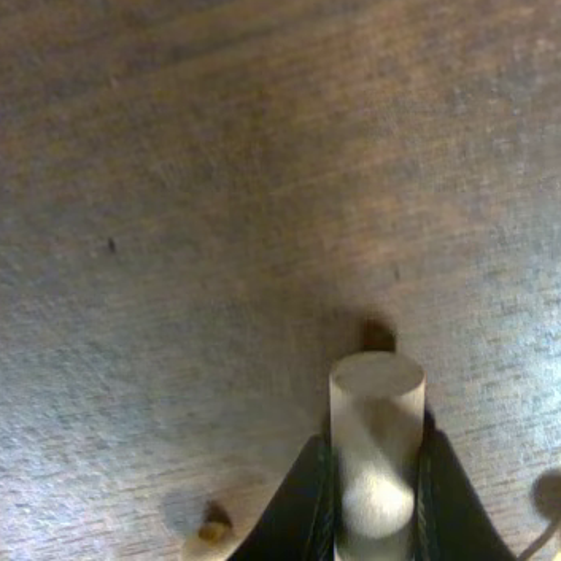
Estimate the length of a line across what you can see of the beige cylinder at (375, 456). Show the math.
Actual size: about 1.3 cm
Edges: (337, 456), (417, 456)
Size in pixels = 417 - 337 = 80 px
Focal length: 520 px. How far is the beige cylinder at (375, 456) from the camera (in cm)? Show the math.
Distance = focal length * actual size / size in pixels = 520 * 1.3 / 80 = 8.4 cm
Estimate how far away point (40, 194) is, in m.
0.082
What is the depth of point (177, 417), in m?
0.095
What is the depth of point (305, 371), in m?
0.092
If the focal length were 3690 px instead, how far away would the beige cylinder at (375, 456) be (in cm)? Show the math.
Distance = focal length * actual size / size in pixels = 3690 * 1.3 / 80 = 60.0 cm
